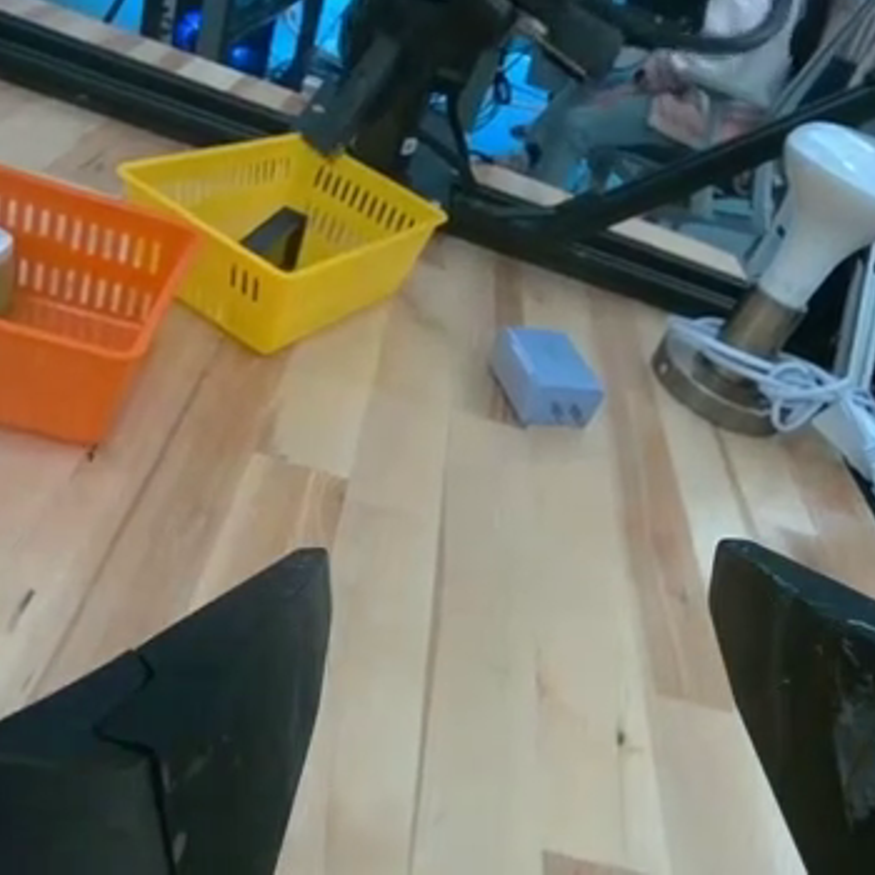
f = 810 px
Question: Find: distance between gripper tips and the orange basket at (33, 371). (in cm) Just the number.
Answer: 24.9

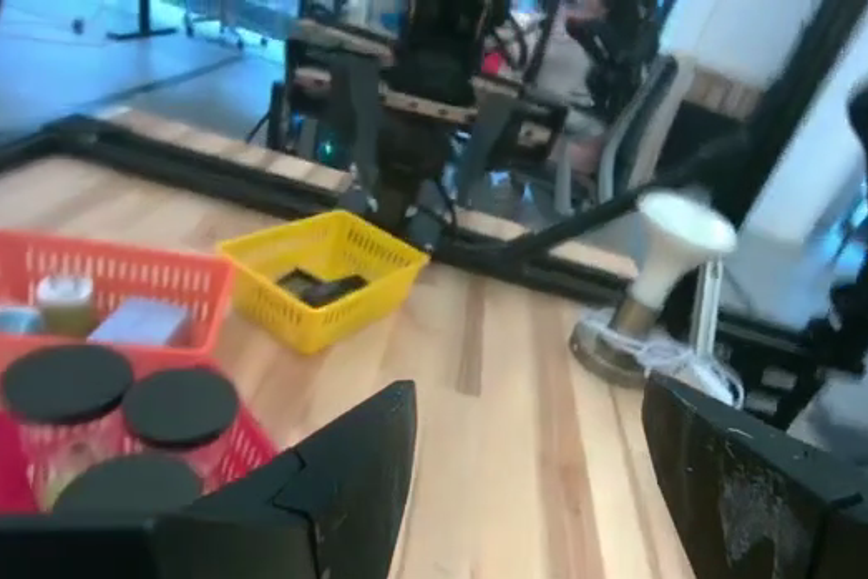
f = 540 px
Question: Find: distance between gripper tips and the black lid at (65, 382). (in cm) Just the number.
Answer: 22.0

